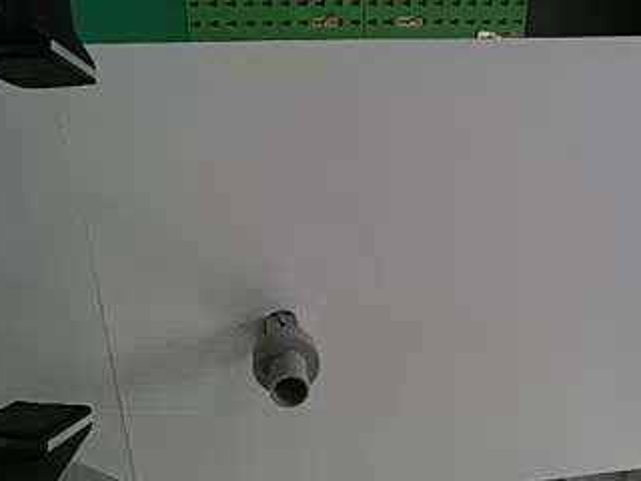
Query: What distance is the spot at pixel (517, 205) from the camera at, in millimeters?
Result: 502 mm
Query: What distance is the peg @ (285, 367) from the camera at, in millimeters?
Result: 388 mm
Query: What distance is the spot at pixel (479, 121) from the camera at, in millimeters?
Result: 466 mm
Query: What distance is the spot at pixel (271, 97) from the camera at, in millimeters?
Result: 426 mm
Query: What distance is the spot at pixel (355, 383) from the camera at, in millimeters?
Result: 540 mm
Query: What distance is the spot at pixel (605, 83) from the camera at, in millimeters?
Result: 478 mm
